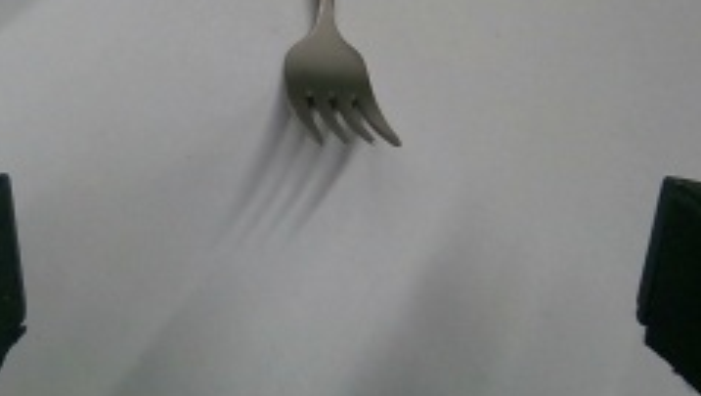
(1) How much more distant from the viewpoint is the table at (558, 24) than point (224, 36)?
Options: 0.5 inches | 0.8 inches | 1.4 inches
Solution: 1.4 inches
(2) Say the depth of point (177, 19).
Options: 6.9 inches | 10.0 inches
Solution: 6.9 inches
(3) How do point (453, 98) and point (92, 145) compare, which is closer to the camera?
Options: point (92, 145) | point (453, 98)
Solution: point (92, 145)
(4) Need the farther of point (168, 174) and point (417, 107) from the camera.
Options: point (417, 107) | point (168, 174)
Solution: point (417, 107)
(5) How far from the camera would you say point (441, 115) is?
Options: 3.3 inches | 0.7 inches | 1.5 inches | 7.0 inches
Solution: 7.0 inches
